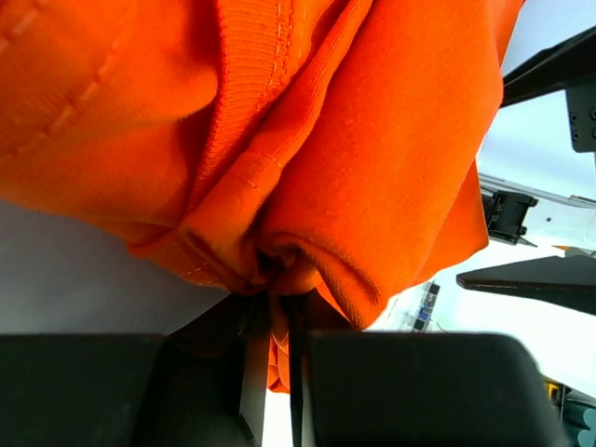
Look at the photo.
- How far into the scene is the orange t-shirt at (372, 149), counting from the camera? Round it.
- ~9 cm
- Let me know the depth of the surface at (196, 190). Round it.
- ~9 cm
- The surface at (73, 194) is how far from the camera? Round it.
- ~7 cm
- I'm trying to figure out if the surface at (24, 221) or the surface at (393, 129) is closer to the camera. Which?
- the surface at (24, 221)
- Tell me the distance from the viewpoint to the surface at (152, 137). Round it.
- ~8 cm
